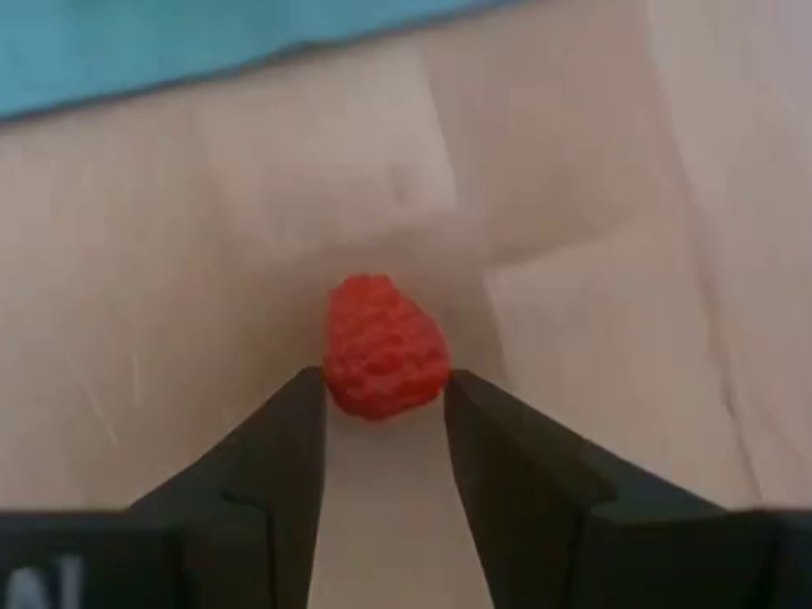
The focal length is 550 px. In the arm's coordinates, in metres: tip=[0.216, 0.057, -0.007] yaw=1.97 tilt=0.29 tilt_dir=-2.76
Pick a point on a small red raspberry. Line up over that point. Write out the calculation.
Small red raspberry: at (384, 345)
Where the gripper would land: (398, 394)
Gap right in the picture: about -0.003 m
Gap up in the picture: about 0.011 m
Picture right, in the arm's axes = (cos(yaw), sin(yaw)) = (cos(1.97), sin(1.97)) = (-0.389, 0.921)
Picture up, in the arm's axes = (-sin(yaw), cos(yaw)) = (-0.921, -0.389)
Move = gap right * picture right + gap up * picture up = -0.003 * (-0.389, 0.921) + 0.011 * (-0.921, -0.389) = (-0.009, -0.007) m
Goal = tip + move = (0.216, 0.057) + (-0.009, -0.007) = (0.207, 0.050) m
Distance to move = sqrt((-0.009)^2 + (-0.007)^2) = 0.011 m
Lined up before the move (within 0.02 m)? 0.011 < 0.02, so yes
